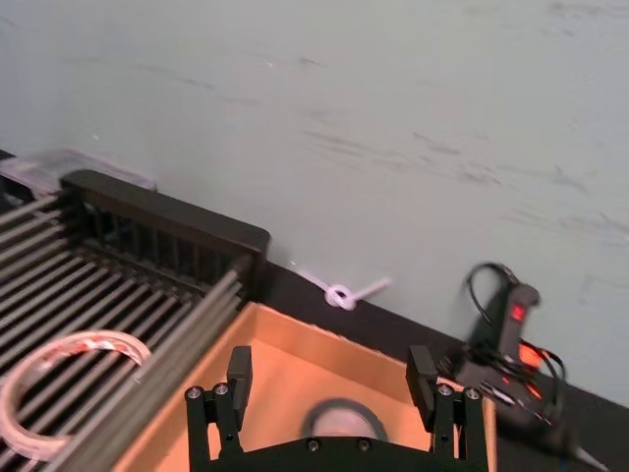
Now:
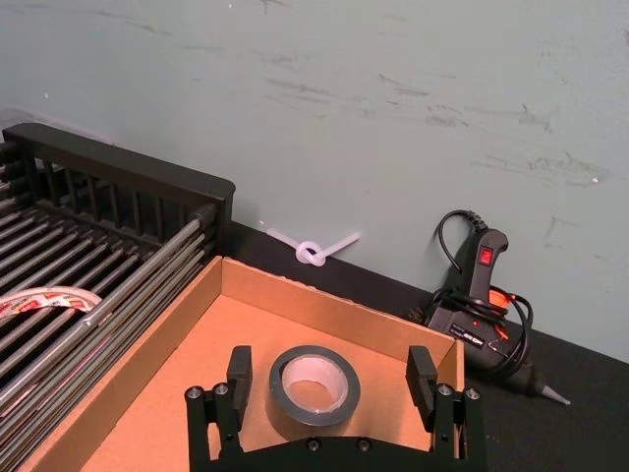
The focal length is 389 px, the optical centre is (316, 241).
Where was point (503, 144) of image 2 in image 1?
[536, 202]
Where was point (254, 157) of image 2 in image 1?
[288, 202]
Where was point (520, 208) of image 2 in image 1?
[553, 265]
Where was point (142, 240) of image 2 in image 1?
[180, 281]
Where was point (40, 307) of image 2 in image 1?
[88, 350]
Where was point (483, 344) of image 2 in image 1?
[513, 403]
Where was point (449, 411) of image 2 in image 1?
on the gripper
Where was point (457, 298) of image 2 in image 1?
[487, 353]
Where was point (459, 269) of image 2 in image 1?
[489, 322]
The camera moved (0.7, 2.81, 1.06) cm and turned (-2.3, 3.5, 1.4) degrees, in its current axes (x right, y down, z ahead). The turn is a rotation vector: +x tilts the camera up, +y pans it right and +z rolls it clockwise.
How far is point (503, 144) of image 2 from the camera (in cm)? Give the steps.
Match in image 1: (536, 202)
Lens distortion: small
Corrected for the turn = (536, 202) rotated by (2.3, -3.5, -1.4) degrees = (505, 183)
Parallax in y = 183 - 144 = 39 px
Pixels from centre = 183 - 241 = -58 px
Depth = (focal length * move down - pixels from centre * move ahead) / parallax = (389 * 2.81 - (-58) * 1.06) / 39 = (1093.09 - (-61.48)) / 39 = 1154.57 / 39 = 29.6 cm
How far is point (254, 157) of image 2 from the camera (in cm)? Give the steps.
Match in image 1: (288, 202)
Lens distortion: small
Corrected for the turn = (288, 202) rotated by (2.3, -3.5, -1.4) degrees = (263, 187)
Parallax in y = 187 - 157 = 30 px
Pixels from centre = 187 - 241 = -54 px
Depth = (focal length * move down - pixels from centre * move ahead) / parallax = (389 * 2.81 - (-54) * 1.06) / 30 = (1093.09 - (-57.24)) / 30 = 1150.33 / 30 = 38.3 cm
